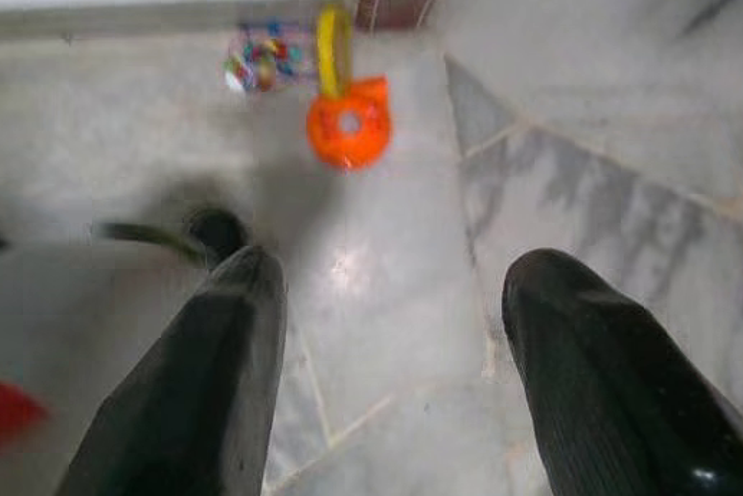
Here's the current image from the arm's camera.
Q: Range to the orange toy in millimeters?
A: 614
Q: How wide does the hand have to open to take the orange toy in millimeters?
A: 89
